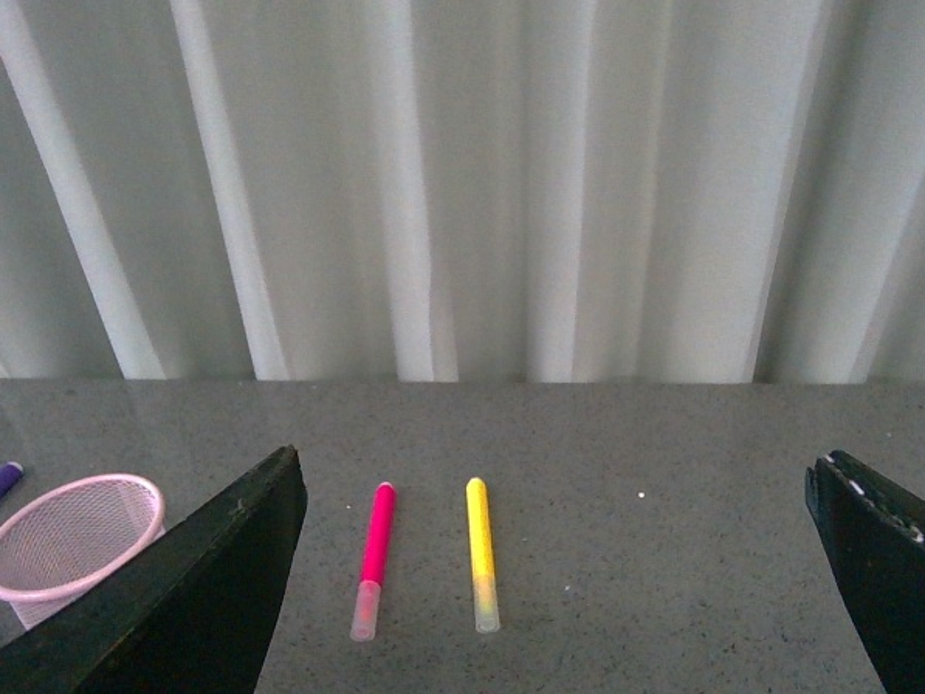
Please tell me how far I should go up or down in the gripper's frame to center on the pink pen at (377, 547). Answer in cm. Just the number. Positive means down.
29.5
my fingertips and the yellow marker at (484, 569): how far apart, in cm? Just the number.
36.6
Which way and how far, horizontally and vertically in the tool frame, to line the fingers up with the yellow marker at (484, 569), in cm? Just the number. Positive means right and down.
(-1.7, 29.5)
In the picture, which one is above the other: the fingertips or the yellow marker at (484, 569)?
the fingertips
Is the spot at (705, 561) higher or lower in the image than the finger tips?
lower
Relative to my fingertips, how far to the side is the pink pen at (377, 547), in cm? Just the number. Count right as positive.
-9.6
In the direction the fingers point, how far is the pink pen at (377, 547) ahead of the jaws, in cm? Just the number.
23.5
